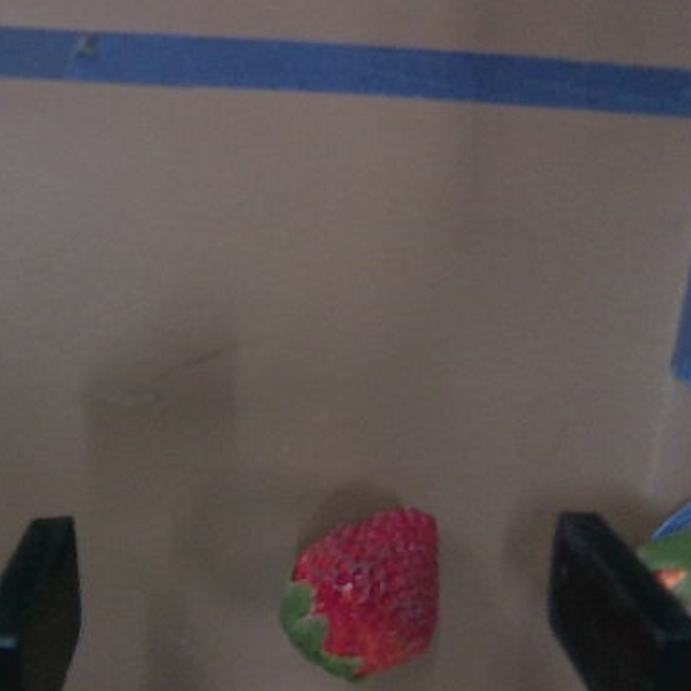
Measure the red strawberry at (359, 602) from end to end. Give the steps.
Physical span ≈ 3.1 cm
Edge pixels: (359, 523), (359, 677)
Span in the image = 677 - 523 = 154 px
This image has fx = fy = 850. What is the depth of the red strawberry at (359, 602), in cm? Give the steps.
Distance = focal length * physical span / span in the image = 850 * 3.1 / 154 = 17.1 cm
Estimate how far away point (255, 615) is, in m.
0.20
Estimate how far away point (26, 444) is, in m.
0.18
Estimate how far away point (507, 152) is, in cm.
17.6
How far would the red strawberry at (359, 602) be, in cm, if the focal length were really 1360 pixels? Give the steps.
Distance = focal length * physical span / span in the image = 1360 * 3.1 / 154 = 27.4 cm
